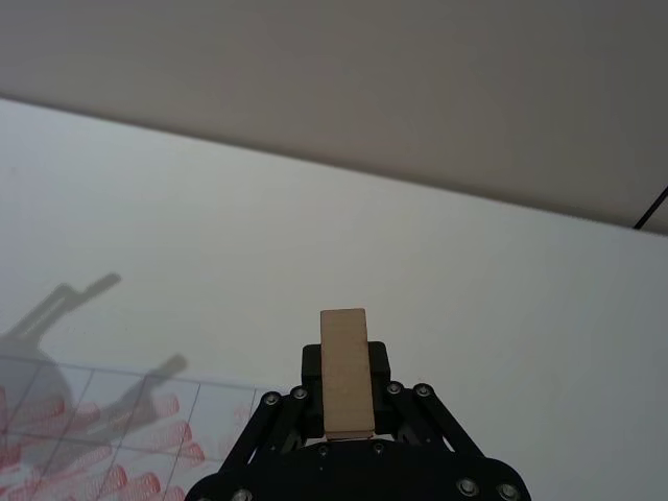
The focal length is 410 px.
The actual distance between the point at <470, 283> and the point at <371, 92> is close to 15.1 cm.
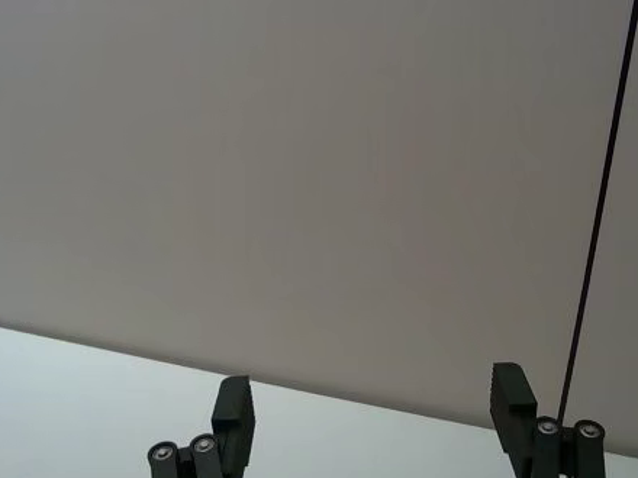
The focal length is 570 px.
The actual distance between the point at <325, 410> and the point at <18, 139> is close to 34.8 cm.
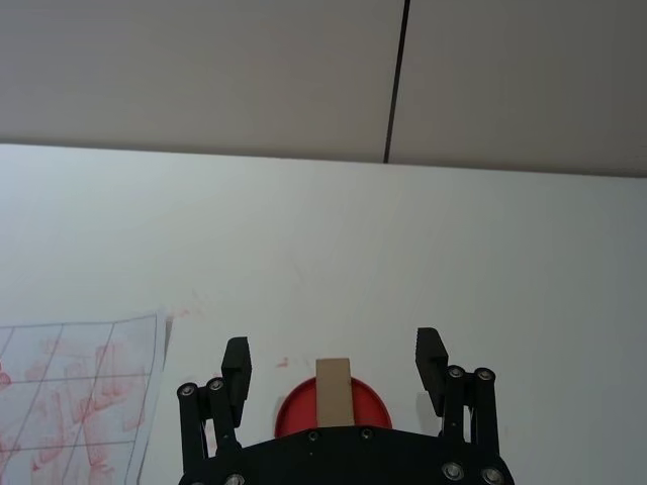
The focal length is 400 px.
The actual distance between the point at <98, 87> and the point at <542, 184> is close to 40.9 cm.
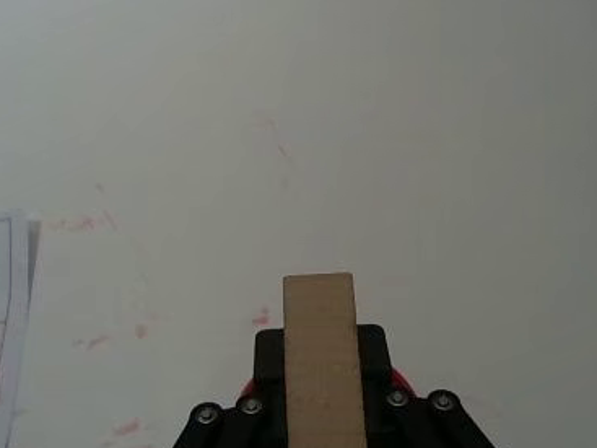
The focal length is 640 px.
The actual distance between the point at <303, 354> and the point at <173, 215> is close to 11.6 cm.
